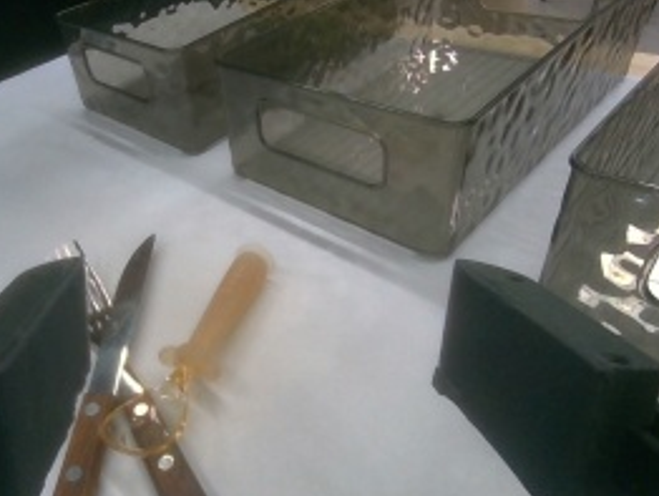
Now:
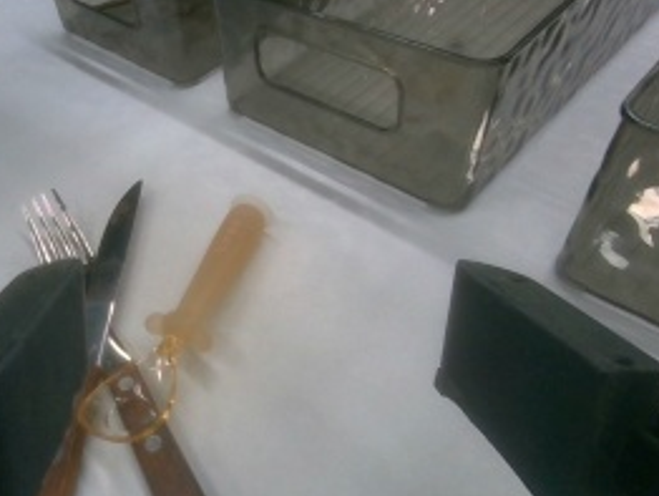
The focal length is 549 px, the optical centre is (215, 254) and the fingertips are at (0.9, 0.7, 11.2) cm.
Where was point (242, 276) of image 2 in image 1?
[247, 316]
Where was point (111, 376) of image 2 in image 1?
[127, 401]
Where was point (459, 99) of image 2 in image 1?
[436, 157]
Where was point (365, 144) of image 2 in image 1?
[358, 201]
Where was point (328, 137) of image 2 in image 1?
[324, 195]
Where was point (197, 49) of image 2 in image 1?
[205, 121]
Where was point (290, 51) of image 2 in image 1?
[289, 122]
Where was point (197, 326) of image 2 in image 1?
[206, 358]
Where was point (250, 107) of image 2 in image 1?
[253, 170]
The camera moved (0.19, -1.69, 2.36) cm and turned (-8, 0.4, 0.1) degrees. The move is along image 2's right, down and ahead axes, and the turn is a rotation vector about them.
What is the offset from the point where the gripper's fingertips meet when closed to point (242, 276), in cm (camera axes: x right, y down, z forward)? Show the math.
Match in image 1: (247, 316)
Lens distortion: small
Without the rotation = (247, 316) rotated by (8, -0.4, -0.1) degrees = (243, 239)
Parallax in y = 239 - 276 = -37 px
Pixels from centre = 239 - 254 = -15 px
Depth = (focal length * move down - pixels from centre * move ahead) / parallax = (549 * (-1.69) - (-15) * 2.36) / (-37) = (-927.81 - (-35.4)) / (-37) = -892.41 / (-37) = 24.1 cm
Right of the camera = (x - centre x) * depth / focal length = (242 - 215) * 24.1 / 549 = 1.2 cm
Down from the camera = (y - centre y) * depth / focal length = (276 - 254) * 24.1 / 549 = 1.0 cm
From the fingertips = (right, down, depth) - fingertips = (1.2, 1.0, 24.1) - (0.9, 0.7, 11.2) = (0.3, 0.3, 12.9) cm
Between the fingers? no
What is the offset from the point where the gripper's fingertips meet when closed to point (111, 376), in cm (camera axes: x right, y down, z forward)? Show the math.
Match in image 1: (127, 401)
Lens distortion: small
Without the rotation = (127, 401) rotated by (8, -0.4, -0.1) degrees = (126, 322)
Parallax in y = 322 - 376 = -54 px
Pixels from centre = 322 - 254 = 68 px
Depth = (focal length * move down - pixels from centre * move ahead) / parallax = (549 * (-1.69) - 68 * 2.36) / (-54) = (-927.81 - 160.48) / (-54) = -1088.29 / (-54) = 20.2 cm
Right of the camera = (x - centre x) * depth / focal length = (111 - 215) * 20.2 / 549 = -3.8 cm
Down from the camera = (y - centre y) * depth / focal length = (376 - 254) * 20.2 / 549 = 4.5 cm
From the fingertips = (right, down, depth) - fingertips = (-3.8, 4.5, 20.2) - (0.9, 0.7, 11.2) = (-4.7, 3.8, 9.0) cm
Between the fingers? no
